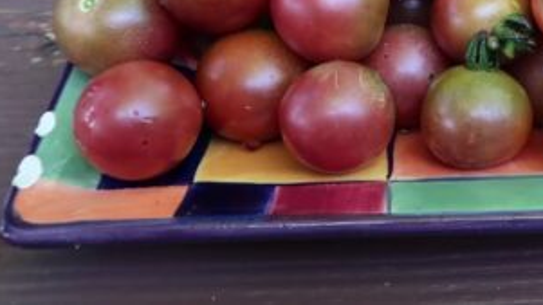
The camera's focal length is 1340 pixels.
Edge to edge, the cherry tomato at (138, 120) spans 3 cm.
